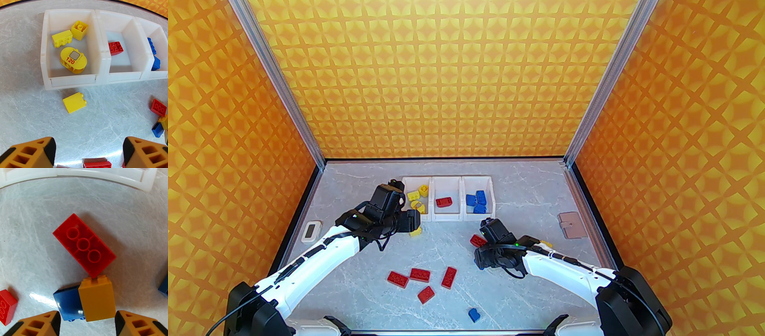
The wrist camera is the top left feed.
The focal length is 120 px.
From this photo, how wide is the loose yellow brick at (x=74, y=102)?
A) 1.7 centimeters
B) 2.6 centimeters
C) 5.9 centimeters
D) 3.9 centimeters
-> D
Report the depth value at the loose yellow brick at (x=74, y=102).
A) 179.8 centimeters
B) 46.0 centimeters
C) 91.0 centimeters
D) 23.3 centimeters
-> D
